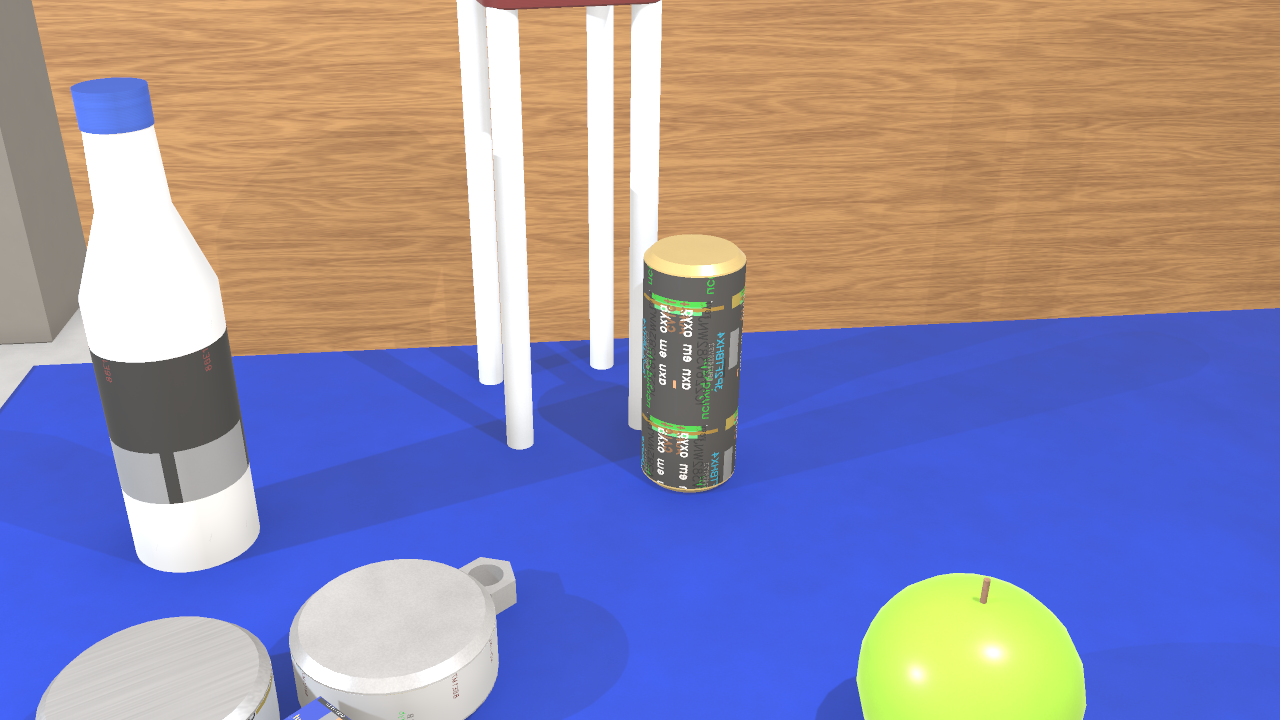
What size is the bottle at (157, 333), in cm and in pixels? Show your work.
Real span ≈ 23.4 cm
Opposite edges: (106, 78), (204, 568)
Span in pixels = sqrt((204 - 106)^2 + (568 - 78)^2) = 500 px
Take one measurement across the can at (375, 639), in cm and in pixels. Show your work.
Real span ≈ 8.4 cm
Opposite edges: (289, 639), (496, 639)
Span in pixels = 496 - 289 = 207 px
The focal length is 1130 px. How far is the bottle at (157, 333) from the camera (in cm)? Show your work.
Distance = focal length * real span / span in pixels = 1130 * 23.4 / 500 = 52.9 cm
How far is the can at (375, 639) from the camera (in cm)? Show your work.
Distance = focal length * real span / span in pixels = 1130 * 8.4 / 207 = 45.9 cm
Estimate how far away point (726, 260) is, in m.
0.568
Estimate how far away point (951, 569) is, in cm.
56.2
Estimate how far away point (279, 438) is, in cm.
66.9
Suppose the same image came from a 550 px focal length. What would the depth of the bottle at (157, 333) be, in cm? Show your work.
Distance = focal length * real span / span in pixels = 550 * 23.4 / 500 = 25.7 cm
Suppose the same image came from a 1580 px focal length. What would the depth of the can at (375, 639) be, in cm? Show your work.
Distance = focal length * real span / span in pixels = 1580 * 8.4 / 207 = 64.1 cm
